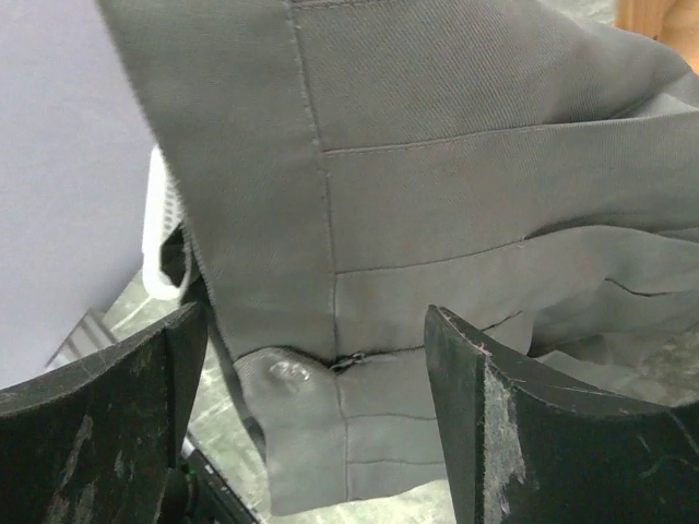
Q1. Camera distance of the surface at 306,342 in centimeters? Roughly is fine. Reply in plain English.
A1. That's 17 centimeters.

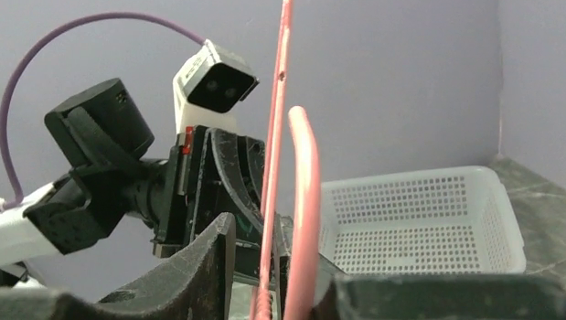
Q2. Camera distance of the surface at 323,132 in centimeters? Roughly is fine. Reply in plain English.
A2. That's 78 centimeters.

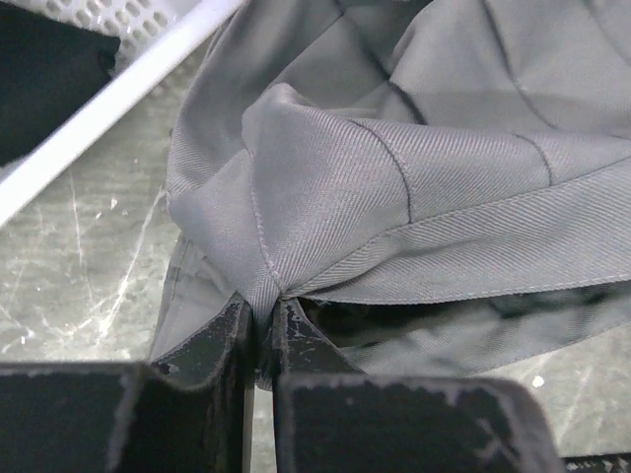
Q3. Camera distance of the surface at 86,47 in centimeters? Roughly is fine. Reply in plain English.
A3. That's 22 centimeters.

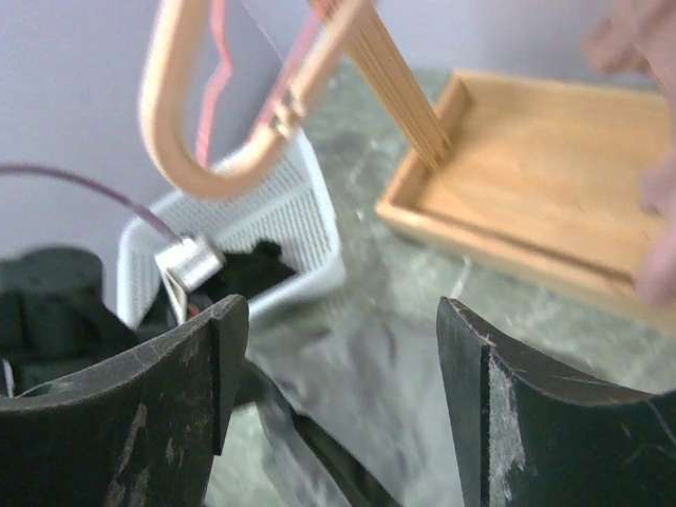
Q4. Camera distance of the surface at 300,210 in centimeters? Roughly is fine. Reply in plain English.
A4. That's 72 centimeters.

